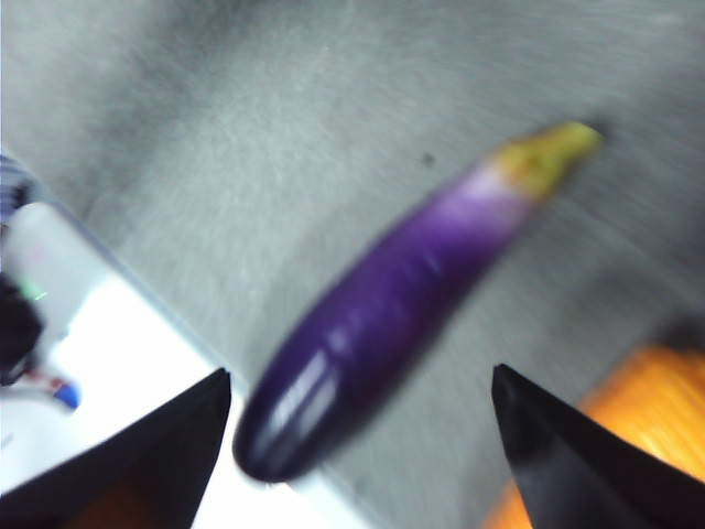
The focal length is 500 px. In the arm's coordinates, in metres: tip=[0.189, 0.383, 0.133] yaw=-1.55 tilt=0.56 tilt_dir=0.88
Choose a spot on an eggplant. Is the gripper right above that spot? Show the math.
Eggplant: pixel (397, 303)
Going straight down, the gripper lands at: (464, 329)
Offset right in the image ≈ -0.022 m
Offset up in the image ≈ 0.012 m
Image right, in the arm's axes = (cos(yaw), sin(yaw)) = (cos(-1.55), sin(-1.55)) = (0.021, -1.000)
Image up, in the arm's axes = (-sin(yaw), cos(yaw)) = (1.000, 0.021)
Move = offset right · image right + offset up · image up = -0.022 · (0.021, -1.000) + 0.012 · (1.000, 0.021) = (0.012, 0.022) m
New position = tip + move = (0.189, 0.383) + (0.012, 0.022) = (0.201, 0.405) m
Distance to move = √(0.012² + 0.022²) = 0.025 m
Lined up (within 0.02 m)? 0.025 ≥ 0.02, so no
